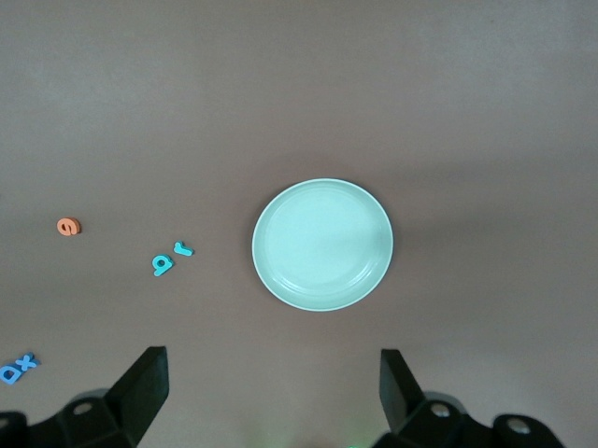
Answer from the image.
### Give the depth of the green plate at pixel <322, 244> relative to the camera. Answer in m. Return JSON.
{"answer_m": 0.529}

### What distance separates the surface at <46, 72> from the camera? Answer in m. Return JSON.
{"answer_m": 0.445}

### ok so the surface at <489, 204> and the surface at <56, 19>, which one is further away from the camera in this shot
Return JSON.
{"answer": "surface at <489, 204>"}

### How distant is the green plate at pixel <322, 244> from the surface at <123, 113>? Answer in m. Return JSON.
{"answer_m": 0.319}

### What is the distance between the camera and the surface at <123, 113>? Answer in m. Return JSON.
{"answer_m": 0.464}

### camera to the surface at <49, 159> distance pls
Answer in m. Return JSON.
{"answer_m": 0.476}

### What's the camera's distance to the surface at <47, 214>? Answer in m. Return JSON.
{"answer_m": 0.496}

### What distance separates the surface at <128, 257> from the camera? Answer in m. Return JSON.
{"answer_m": 0.522}

